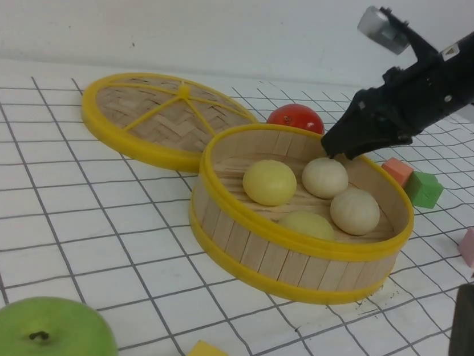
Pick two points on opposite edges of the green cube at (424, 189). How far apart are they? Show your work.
Actual size ~ 4.5 cm
Endpoints: (407, 181), (438, 197)
Apparent size = sqrt((438 - 407)**2 + (197 - 181)**2) = 35 px
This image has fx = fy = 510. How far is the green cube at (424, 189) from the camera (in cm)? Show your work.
Distance from the camera = focal length * actual size / apparent size = 510 * 4.5 / 35 = 65.6 cm
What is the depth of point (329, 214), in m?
0.535
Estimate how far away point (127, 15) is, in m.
0.707
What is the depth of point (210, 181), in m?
0.454
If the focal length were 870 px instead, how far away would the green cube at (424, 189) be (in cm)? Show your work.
Distance from the camera = focal length * actual size / apparent size = 870 * 4.5 / 35 = 111.9 cm
